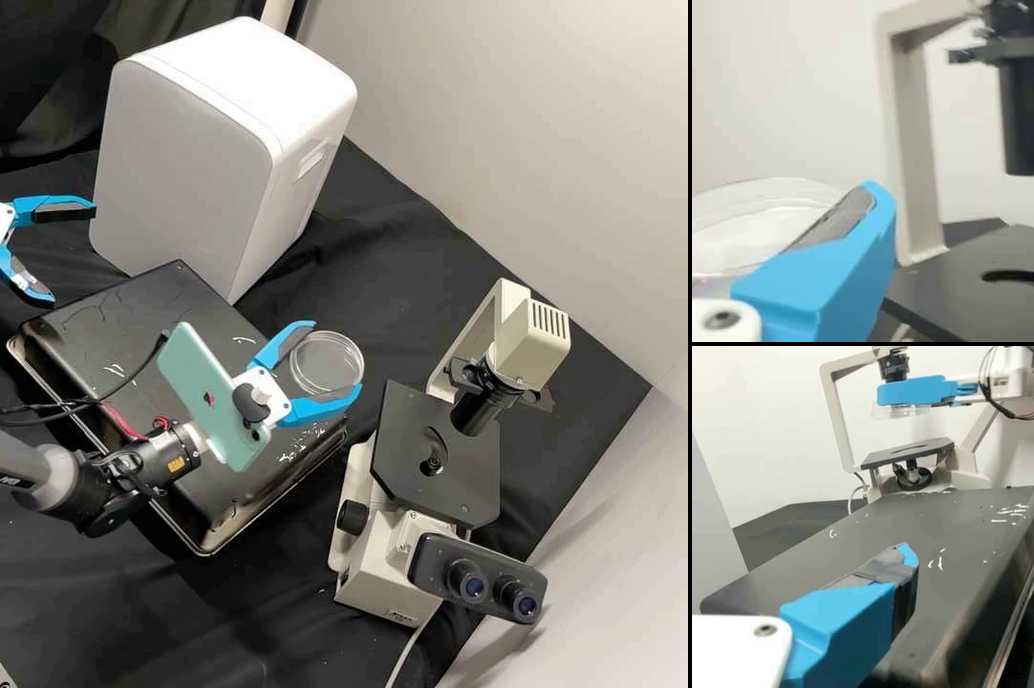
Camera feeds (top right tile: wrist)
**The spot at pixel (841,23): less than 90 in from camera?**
Yes.

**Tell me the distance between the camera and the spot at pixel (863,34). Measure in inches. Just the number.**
36.6

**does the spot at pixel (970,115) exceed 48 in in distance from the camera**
No.

